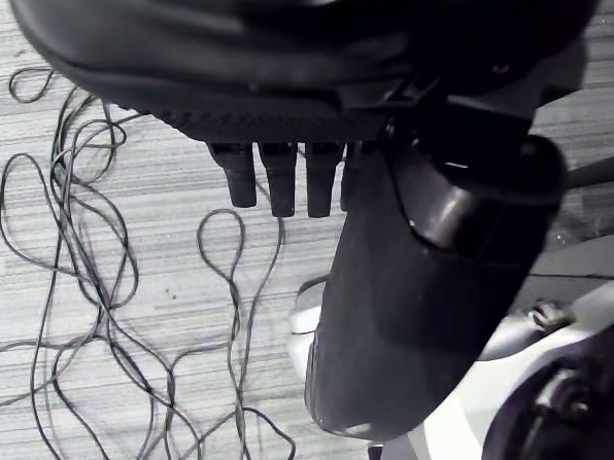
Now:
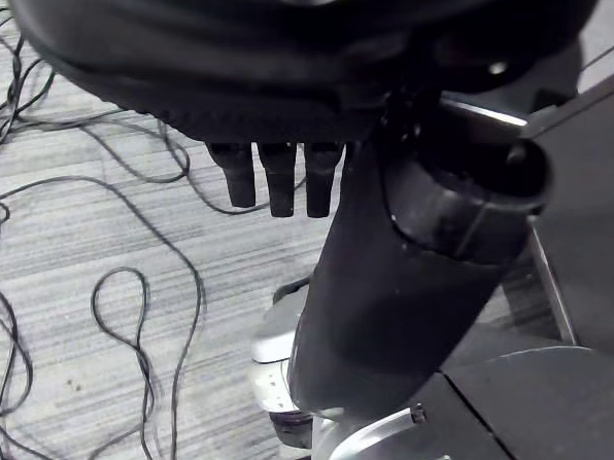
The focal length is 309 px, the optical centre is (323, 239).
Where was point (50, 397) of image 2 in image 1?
[151, 300]
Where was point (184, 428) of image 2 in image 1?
[256, 346]
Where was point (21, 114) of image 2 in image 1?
hidden
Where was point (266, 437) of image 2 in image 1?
hidden
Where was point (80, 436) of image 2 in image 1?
[172, 336]
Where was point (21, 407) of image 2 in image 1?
[127, 304]
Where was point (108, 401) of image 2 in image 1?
[197, 312]
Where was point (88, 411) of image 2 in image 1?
[180, 317]
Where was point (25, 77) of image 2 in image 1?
hidden
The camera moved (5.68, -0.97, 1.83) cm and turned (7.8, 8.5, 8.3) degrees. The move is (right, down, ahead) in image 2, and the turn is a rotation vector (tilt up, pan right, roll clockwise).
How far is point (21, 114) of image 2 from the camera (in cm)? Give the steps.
Match in image 1: hidden, so can't triangulate
Depth by eye: about 56.7 cm
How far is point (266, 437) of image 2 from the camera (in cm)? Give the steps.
Match in image 1: hidden, so can't triangulate
Depth by eye: about 55.2 cm
